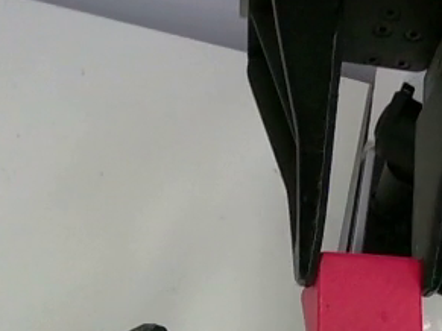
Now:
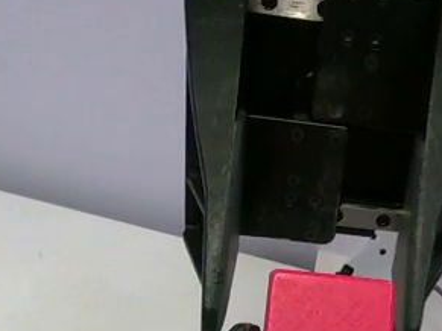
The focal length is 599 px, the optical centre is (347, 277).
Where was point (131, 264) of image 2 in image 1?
[178, 81]
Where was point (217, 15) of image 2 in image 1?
moved
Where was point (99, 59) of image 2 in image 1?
out of view
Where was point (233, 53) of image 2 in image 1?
moved
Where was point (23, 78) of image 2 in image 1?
out of view
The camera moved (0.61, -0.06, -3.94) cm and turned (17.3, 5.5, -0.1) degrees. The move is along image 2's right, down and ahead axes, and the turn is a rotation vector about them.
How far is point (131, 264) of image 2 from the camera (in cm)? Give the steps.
Same point in image 1: (178, 81)
Lens distortion: small
With the camera's turn undone = (178, 81) rotated by (-17.3, -5.5, 0.1) degrees = (124, 265)
Disparity in x = 124 - 131 = -7 px, too small to triangulate
Depth by eye ≈ 77.3 cm
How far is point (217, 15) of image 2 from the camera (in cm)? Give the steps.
Same point in image 1: it moved, so can't triangulate
Depth by eye ≈ 18.9 cm
